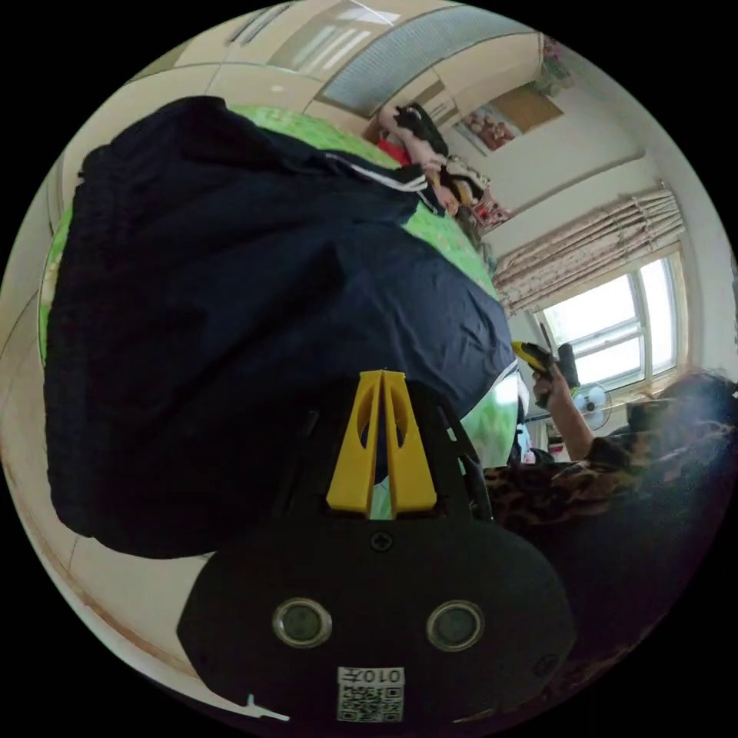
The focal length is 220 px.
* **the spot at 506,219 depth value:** 5.9 ft
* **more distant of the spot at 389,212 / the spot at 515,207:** the spot at 515,207
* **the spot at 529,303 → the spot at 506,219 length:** 3.4 ft
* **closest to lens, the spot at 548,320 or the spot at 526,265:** the spot at 526,265
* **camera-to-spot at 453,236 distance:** 2.6 ft
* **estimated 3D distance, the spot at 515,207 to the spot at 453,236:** 6.7 ft
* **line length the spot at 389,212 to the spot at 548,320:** 11.0 ft
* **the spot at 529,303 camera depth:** 6.9 ft
